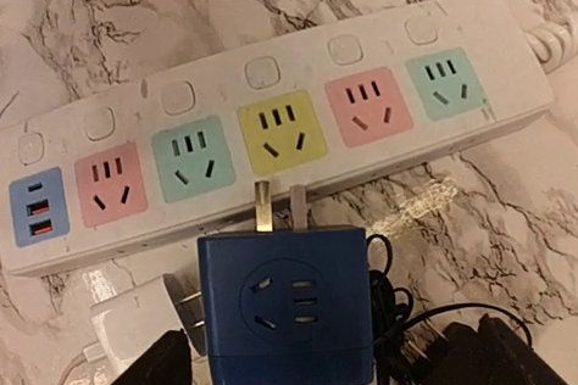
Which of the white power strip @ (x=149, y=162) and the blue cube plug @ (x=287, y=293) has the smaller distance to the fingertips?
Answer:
The blue cube plug is the closer one.
